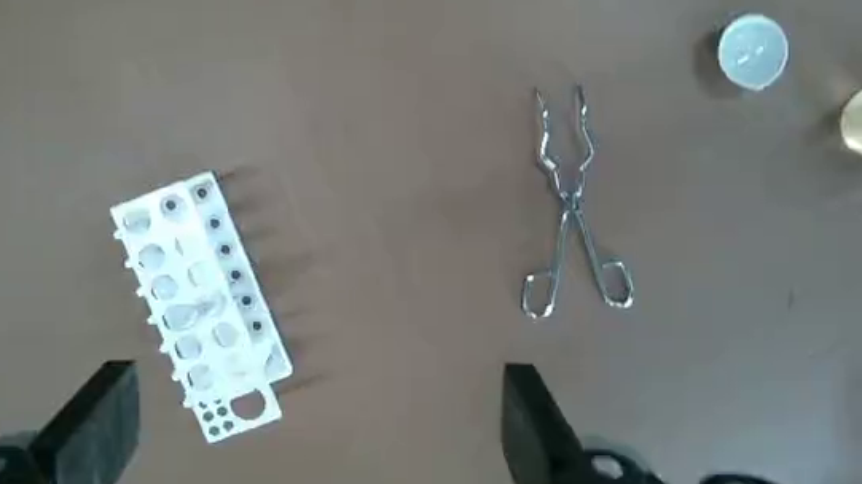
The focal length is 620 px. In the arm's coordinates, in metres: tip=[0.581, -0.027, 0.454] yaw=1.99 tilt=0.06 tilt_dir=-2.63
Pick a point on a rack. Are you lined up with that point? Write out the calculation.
Rack: at (199, 308)
Where the gripper would land: (360, 190)
Error right in the picture ≈ -0.136 m
Error up in the picture ≈ -0.092 m
Picture right, in the arm's axes = (cos(yaw), sin(yaw)) = (cos(1.99), sin(1.99)) = (-0.407, 0.913)
Picture up, in the arm's axes = (-sin(yaw), cos(yaw)) = (-0.913, -0.407)
Move = error right · picture right + error up · picture up = -0.136 · (-0.407, 0.913) + (-0.092) · (-0.913, -0.407) = (0.139, -0.087) m
Goal = tip + move = (0.581, -0.027) + (0.139, -0.087) = (0.720, -0.114) m
Length of the move = √(0.139² + (-0.087)²) = 0.164 m
Lined up (within 0.02 m)? 0.164 ≥ 0.02, so no
